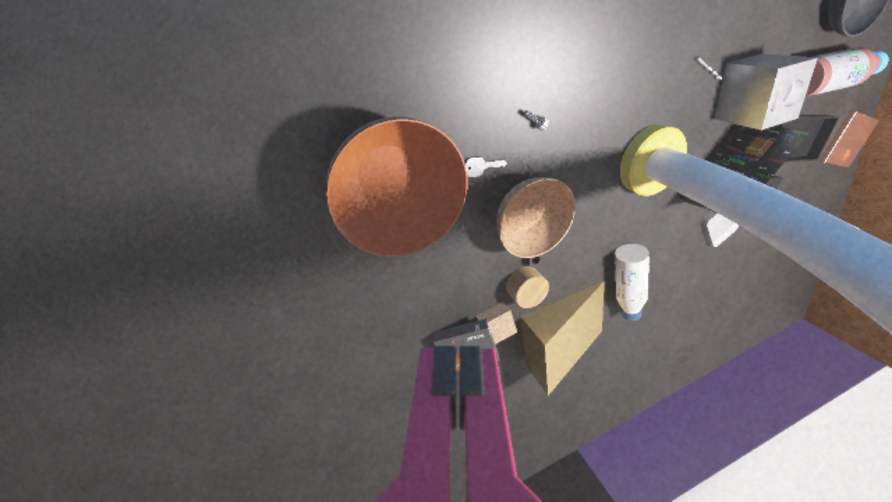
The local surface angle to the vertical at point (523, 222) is 89°.
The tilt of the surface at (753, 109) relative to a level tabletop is 90°.
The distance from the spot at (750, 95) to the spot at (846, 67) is 15cm.
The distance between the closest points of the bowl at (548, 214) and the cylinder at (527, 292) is 4cm.
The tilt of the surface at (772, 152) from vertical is 0°.
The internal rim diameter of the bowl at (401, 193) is 13cm.
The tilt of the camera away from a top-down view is 36°.
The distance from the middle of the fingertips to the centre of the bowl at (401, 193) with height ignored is 7cm.
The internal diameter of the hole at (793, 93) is 3cm.
